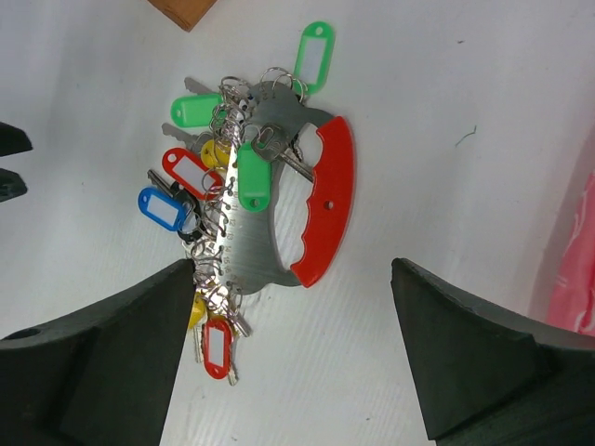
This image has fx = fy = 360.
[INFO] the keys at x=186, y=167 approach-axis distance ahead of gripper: 0.12 m.
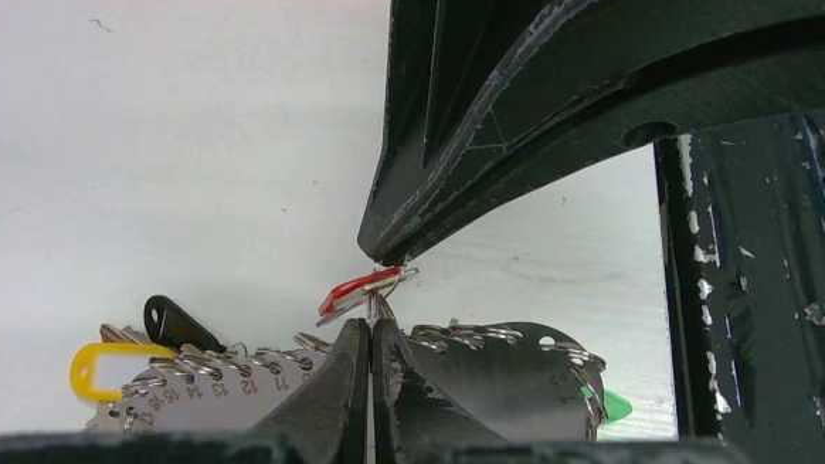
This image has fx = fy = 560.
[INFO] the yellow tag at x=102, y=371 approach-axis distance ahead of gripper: 0.02 m.
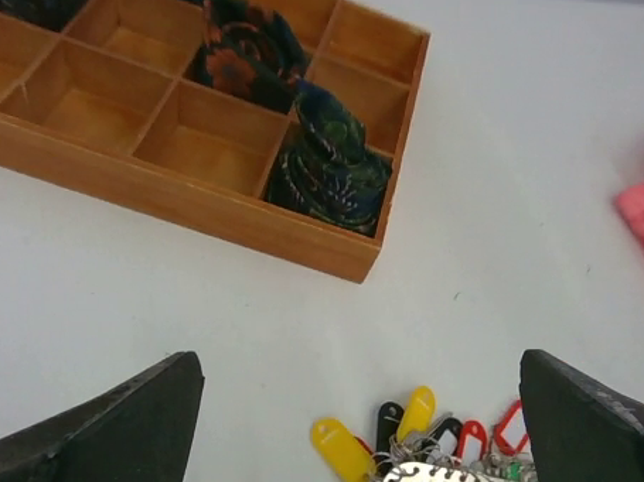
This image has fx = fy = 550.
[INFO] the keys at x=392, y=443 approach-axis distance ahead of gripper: 0.06 m.
